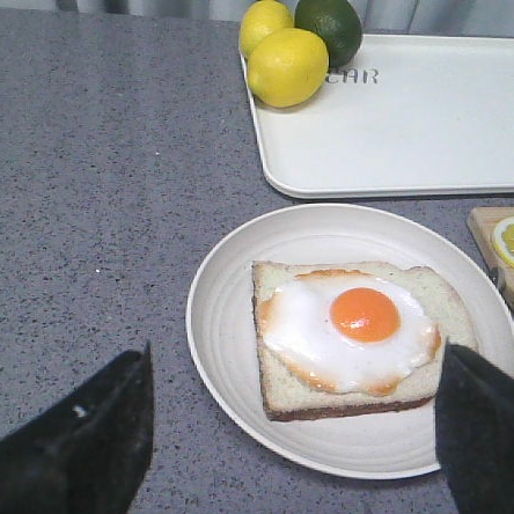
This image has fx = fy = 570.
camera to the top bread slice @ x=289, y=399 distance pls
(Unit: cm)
30.7 cm
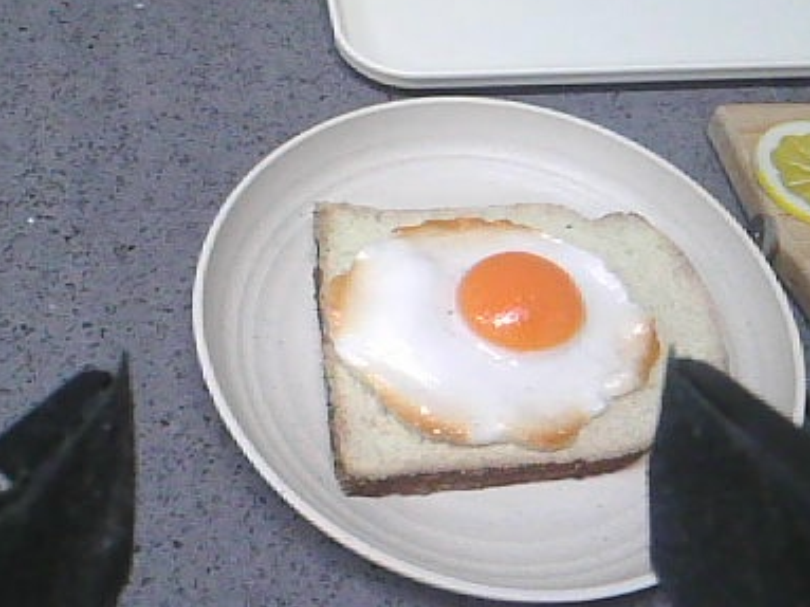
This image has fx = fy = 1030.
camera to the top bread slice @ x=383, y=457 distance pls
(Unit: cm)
30.6 cm
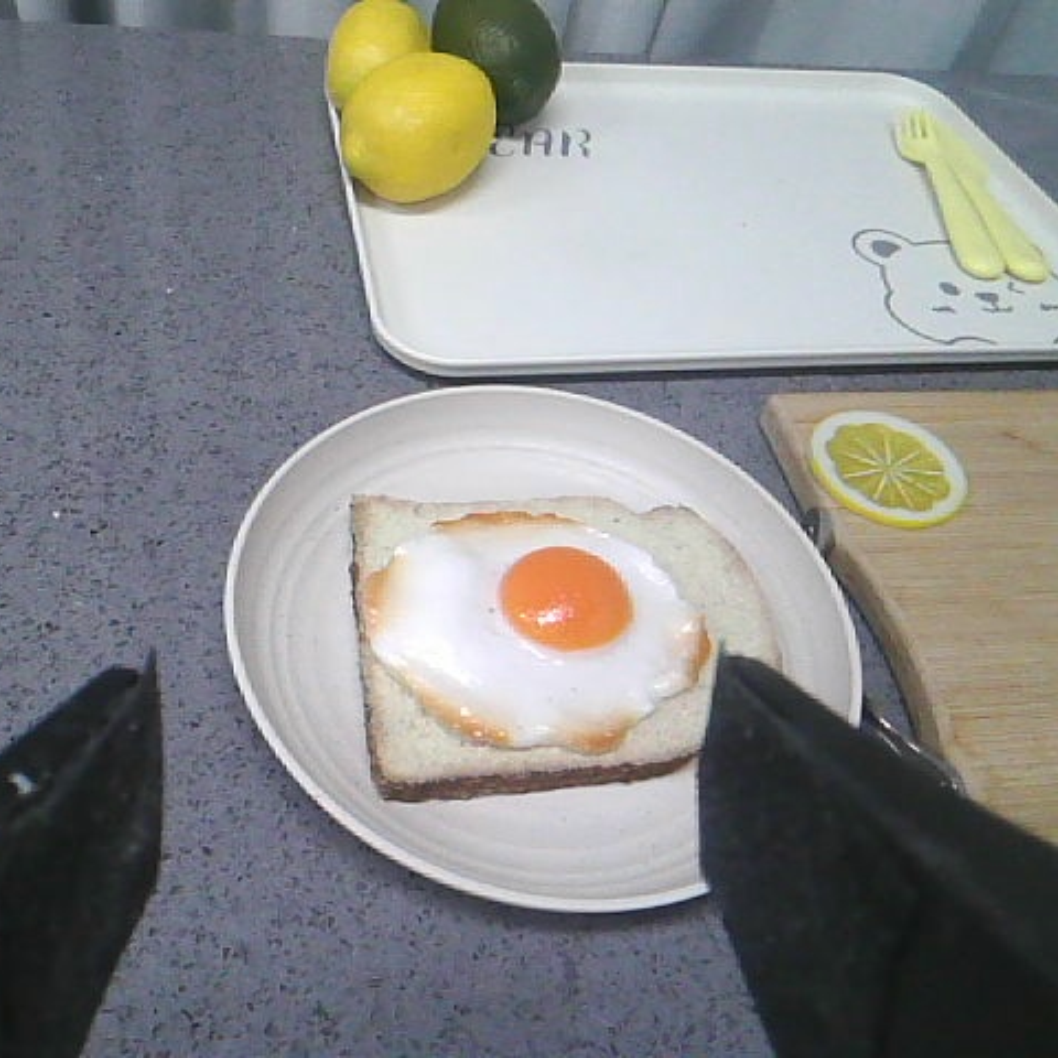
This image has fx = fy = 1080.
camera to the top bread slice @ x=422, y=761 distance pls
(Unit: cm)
30.6 cm
